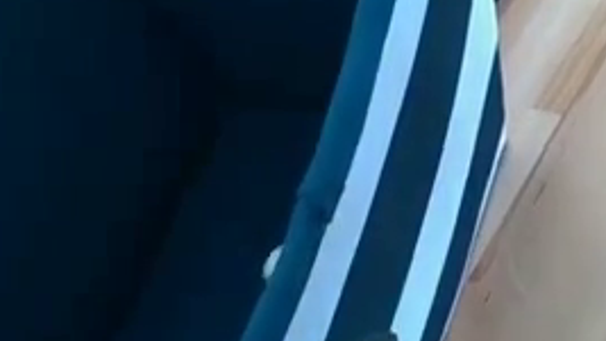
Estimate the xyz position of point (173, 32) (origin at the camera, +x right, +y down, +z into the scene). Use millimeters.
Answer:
(-73, -80, 474)

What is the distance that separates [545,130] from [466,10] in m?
0.17

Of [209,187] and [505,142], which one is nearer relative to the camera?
[505,142]

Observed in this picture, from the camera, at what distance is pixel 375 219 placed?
0.19m

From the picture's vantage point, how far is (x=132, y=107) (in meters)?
0.46

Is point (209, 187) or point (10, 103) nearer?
point (10, 103)

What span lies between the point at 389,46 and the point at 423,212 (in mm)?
86

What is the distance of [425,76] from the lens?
0.717ft

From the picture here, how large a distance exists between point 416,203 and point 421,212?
0.037ft

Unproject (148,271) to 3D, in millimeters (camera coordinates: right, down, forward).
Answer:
(-91, 63, 476)

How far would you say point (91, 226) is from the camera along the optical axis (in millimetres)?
450

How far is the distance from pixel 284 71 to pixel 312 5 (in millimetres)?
71

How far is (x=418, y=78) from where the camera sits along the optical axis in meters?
0.21

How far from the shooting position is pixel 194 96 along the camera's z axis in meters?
0.49

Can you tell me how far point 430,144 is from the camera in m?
0.24

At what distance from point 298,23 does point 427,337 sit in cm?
18.9

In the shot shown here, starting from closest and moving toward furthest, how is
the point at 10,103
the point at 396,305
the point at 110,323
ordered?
the point at 396,305, the point at 10,103, the point at 110,323

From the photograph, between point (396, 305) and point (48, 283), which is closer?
point (396, 305)

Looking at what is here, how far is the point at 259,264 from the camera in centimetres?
43.3

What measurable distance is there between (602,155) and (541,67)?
3.32 inches

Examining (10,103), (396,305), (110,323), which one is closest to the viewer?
(396,305)

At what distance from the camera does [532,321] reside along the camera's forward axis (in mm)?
356

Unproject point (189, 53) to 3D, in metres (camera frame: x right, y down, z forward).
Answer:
(-0.066, -0.070, 0.485)
